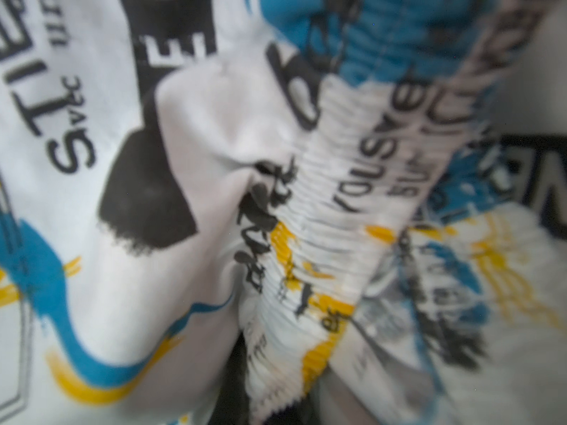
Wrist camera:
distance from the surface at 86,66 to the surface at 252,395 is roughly 0.09 m
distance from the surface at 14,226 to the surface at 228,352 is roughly 0.06 m
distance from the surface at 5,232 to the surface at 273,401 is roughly 0.07 m
